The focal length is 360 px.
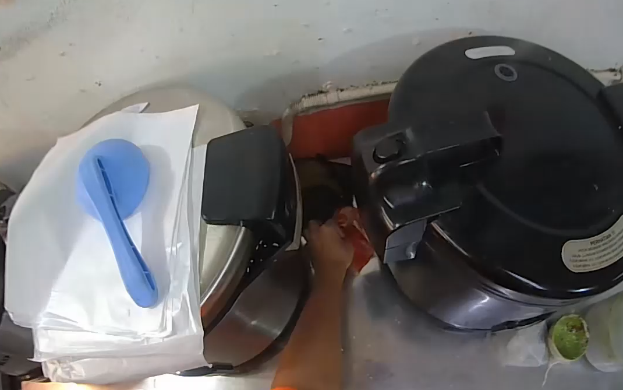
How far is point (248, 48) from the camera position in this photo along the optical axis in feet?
1.644

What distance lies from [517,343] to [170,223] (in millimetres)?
587

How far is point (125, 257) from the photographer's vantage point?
30.9 cm

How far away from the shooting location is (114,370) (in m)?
0.301

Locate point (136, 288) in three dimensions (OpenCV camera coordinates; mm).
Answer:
(-170, 84, 305)

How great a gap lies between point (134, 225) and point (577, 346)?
74.7cm

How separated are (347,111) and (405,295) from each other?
0.386 meters

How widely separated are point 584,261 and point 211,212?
0.382 metres

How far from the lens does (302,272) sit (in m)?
0.638

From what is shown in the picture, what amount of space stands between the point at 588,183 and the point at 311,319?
0.398 metres

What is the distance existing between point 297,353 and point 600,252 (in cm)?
37.5

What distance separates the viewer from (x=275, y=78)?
55.9 cm

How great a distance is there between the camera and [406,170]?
326 mm

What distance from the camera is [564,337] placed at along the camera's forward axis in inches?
20.26

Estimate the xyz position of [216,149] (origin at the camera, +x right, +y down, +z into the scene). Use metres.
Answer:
(-0.104, -0.050, 0.378)

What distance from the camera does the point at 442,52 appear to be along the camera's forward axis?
1.380ft

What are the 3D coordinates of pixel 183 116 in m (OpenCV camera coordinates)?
(-0.156, -0.098, 0.410)

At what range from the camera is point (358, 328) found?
62.3 cm
